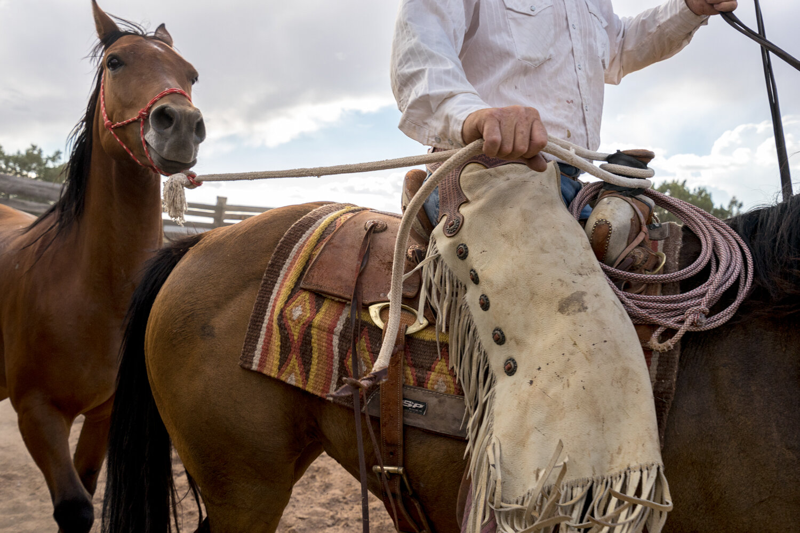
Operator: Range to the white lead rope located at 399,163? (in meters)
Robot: 0.947 m
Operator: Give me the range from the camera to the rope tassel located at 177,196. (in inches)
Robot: 56.9 in
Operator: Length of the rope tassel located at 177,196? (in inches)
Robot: 4.4 in
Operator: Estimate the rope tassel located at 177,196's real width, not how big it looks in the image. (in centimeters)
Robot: 5.3 cm
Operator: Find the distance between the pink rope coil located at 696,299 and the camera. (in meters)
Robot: 0.876 m
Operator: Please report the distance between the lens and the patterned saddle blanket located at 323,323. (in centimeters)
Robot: 107.3 cm
